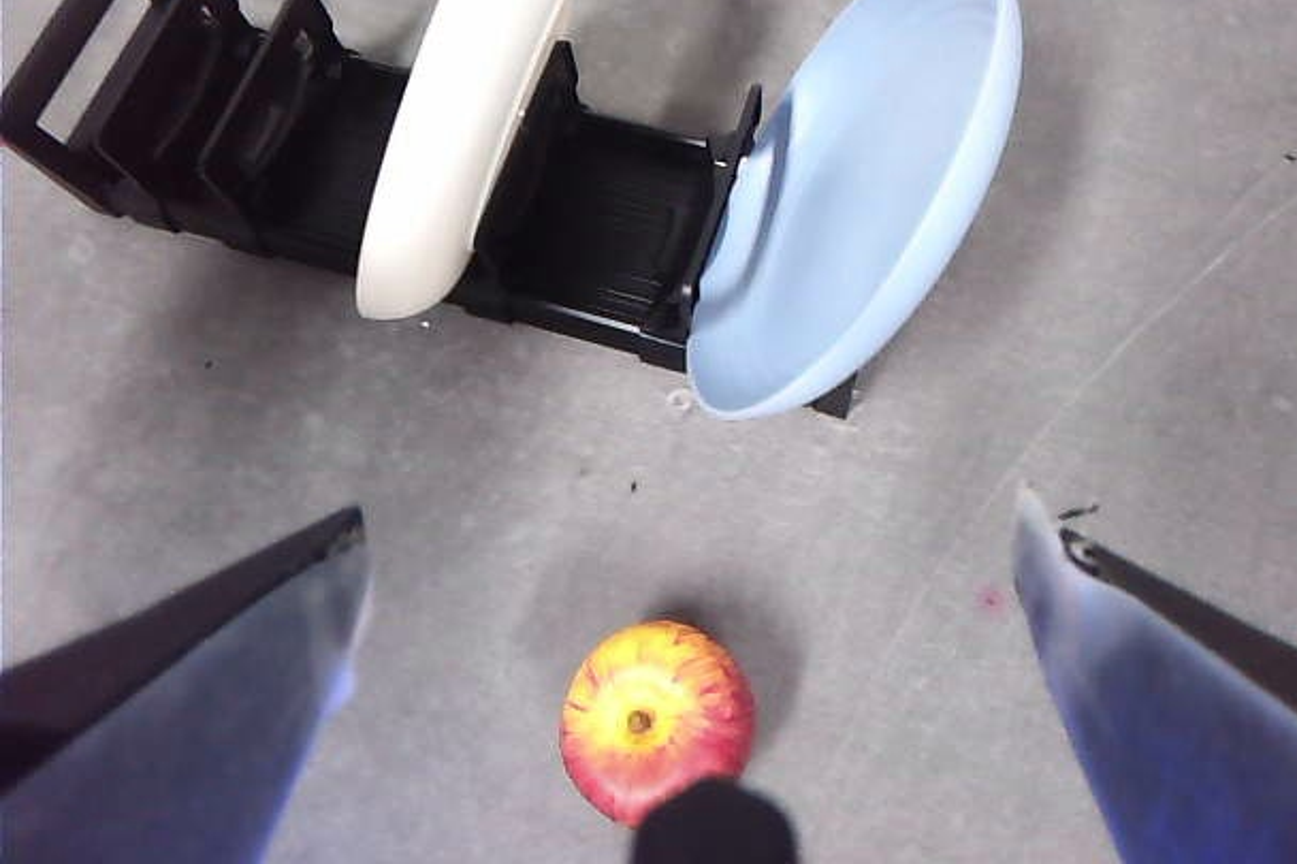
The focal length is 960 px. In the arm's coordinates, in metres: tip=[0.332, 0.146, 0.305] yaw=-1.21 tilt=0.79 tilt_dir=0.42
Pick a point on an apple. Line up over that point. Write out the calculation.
Apple: pixel (658, 722)
Where the gripper would land: (731, 697)
Gap right in the image: about -0.025 m
Gap up in the image: about -0.012 m
Image right, in the arm's axes = (cos(yaw), sin(yaw)) = (cos(-1.21), sin(-1.21)) = (0.353, -0.936)
Image up, in the arm's axes = (-sin(yaw), cos(yaw)) = (0.936, 0.353)
Move = gap right * image right + gap up * image up = -0.025 * (0.353, -0.936) + (-0.012) * (0.936, 0.353) = (-0.020, 0.019) m
New position = tip + move = (0.332, 0.146) + (-0.020, 0.019) = (0.312, 0.165) m
Distance to move = sqrt((-0.020)^2 + 0.019^2) = 0.028 m
Lined up already (within 0.02 m)? 0.028 >= 0.02, so no
